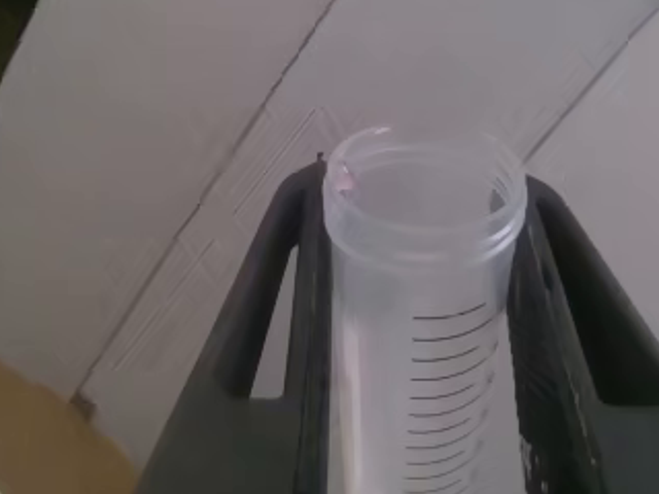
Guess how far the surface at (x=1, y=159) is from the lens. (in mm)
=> 1243 millimetres
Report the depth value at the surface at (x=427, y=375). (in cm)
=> 12.3 centimetres
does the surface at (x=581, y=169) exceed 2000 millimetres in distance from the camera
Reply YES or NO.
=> NO
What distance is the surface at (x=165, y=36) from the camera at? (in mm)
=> 1083 millimetres
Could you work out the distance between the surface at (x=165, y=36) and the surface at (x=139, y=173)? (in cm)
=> 25.7 centimetres
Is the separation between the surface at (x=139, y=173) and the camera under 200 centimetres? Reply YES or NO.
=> YES
